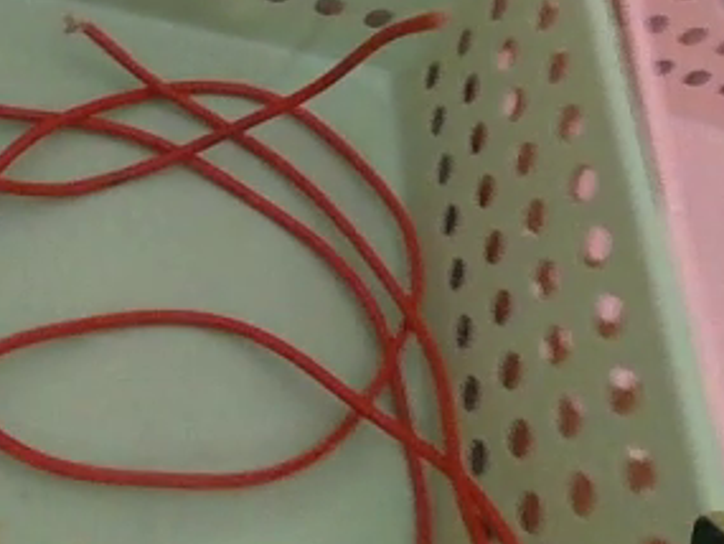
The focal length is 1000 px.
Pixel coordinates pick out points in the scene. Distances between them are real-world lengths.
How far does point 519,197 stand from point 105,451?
10.5 centimetres

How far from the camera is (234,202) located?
24.7 centimetres

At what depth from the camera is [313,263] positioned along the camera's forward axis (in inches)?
9.81

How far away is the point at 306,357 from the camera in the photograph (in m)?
0.232

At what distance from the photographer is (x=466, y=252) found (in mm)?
240

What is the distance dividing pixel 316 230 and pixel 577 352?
3.16 inches

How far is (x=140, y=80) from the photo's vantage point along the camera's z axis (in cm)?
24.8

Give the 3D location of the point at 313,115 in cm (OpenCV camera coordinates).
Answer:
(-1.3, -4.2, 26.4)

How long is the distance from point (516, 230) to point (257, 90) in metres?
0.082

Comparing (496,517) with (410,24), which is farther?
(410,24)

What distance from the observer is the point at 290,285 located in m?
0.244

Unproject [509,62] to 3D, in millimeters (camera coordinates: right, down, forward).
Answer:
(36, -51, 240)

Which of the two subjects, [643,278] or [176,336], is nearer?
[643,278]

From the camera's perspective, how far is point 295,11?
263mm

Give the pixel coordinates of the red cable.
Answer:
(184, 321)

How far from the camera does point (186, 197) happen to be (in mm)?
242

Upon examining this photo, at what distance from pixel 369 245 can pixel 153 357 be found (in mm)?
65

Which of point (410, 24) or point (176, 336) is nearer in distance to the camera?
point (176, 336)
